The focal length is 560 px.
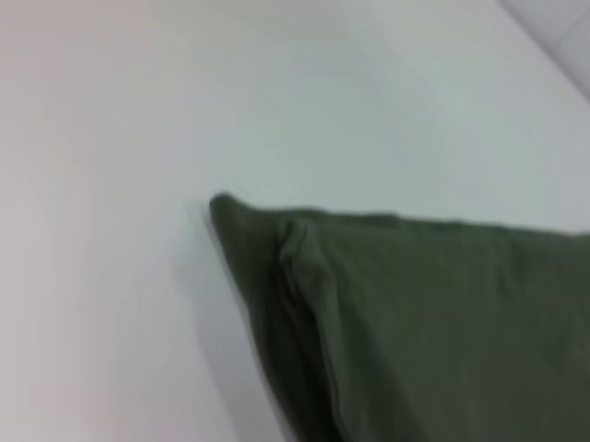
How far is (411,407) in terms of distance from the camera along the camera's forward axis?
0.265 m

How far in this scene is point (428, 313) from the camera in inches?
12.60

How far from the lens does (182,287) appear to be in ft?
0.826

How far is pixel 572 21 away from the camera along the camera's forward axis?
96.6 centimetres

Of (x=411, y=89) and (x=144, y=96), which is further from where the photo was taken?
(x=411, y=89)

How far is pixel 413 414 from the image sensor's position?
26.3cm

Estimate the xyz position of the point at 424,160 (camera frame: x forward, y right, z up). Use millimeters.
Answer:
(467, 113, 53)

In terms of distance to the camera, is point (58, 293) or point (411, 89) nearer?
point (58, 293)

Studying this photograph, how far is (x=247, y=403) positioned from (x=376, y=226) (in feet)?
0.537

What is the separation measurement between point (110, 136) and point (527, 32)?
3.147 ft

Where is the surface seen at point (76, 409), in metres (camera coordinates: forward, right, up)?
(0.197, -0.074, -0.064)

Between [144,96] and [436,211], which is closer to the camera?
[144,96]

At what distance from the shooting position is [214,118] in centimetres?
35.0

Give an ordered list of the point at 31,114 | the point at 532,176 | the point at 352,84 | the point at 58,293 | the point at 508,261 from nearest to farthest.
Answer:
the point at 58,293, the point at 31,114, the point at 508,261, the point at 352,84, the point at 532,176

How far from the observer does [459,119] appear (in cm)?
57.3

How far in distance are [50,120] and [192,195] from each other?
7.7 centimetres

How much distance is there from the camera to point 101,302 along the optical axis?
0.227m

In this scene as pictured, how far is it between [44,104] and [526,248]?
0.344m

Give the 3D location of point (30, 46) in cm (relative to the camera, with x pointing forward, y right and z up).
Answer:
(30.4, -13.8, 9.5)

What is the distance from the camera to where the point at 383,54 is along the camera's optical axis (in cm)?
58.0

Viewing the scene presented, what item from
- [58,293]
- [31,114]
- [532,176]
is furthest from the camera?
[532,176]

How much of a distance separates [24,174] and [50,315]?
0.233 ft

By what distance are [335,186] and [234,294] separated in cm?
13.3
